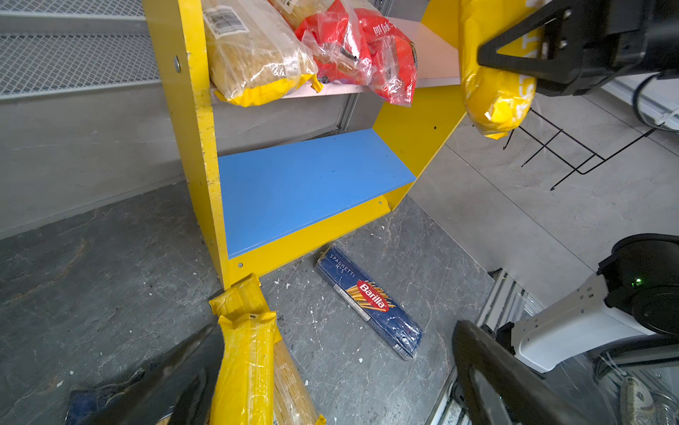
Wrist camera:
### If the items were numbered upward starting from the bottom of the picture, which of the dark blue Barilla packet at column 371, row 301 or the pale yellow-ended packet at column 254, row 55 gets the smaller number?
the dark blue Barilla packet

### If you're looking at the yellow spaghetti packet at column 246, row 368 in the image and want to look at the plump yellow packet at column 493, row 98 next, which way do you shift your gaze, left or right?
right

### Would the plump yellow packet at column 493, row 98 appear on the right or left if this photo were shown mirrored?
left

### If this photo were flipped top to bottom, would the dark blue Barilla packet at column 371, row 301 appear to the right or left of the pale yellow-ended packet at column 254, row 55?
right

### If a scanner bar swept this photo starting at its right side, which would it pass over later, the dark blue Barilla packet at column 371, row 301 or the yellow spaghetti packet at column 246, row 368?
the yellow spaghetti packet

